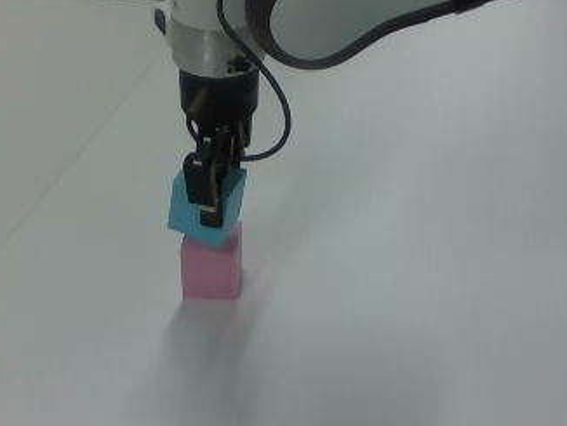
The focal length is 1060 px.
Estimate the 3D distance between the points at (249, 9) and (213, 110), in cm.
15.9
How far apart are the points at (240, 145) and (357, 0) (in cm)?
28.4
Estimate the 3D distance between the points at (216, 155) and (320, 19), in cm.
23.6
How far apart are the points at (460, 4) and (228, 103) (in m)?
0.243
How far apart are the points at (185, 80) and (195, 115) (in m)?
0.034
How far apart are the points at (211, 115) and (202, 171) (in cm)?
5.2
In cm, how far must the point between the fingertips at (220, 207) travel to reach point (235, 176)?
3.6
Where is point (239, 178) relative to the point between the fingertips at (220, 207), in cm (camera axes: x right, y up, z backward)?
2.0, 3.1, -0.3
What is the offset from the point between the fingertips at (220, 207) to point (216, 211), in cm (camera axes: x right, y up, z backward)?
-0.5, -0.5, 3.9
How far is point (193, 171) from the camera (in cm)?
98.7
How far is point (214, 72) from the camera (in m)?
0.941
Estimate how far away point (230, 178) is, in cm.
109.8
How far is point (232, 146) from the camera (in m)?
1.012
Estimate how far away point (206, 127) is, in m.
0.988
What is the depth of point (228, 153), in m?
1.015
